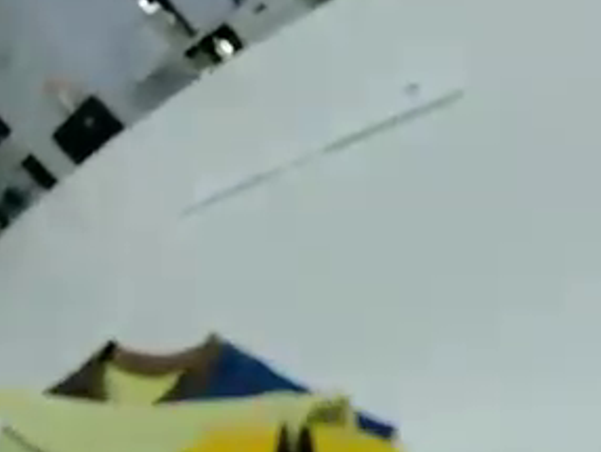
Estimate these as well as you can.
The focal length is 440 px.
Prompt: camera to the spot at (x=301, y=55) distance pls
Report lengths in feet. Leave out the unit.
Response: 2.1

Prompt: Ranking the spot at (x=47, y=64) and the spot at (x=379, y=364) by distance from the camera, which comes out farther?
Response: spot at (x=47, y=64)

Prompt: The spot at (x=484, y=85) or the spot at (x=40, y=28), farther from camera?
Response: spot at (x=40, y=28)

Prompt: I'd like the distance from the camera to the spot at (x=78, y=74). Report lengths in feet. Leave out the unit.
Response: 7.8

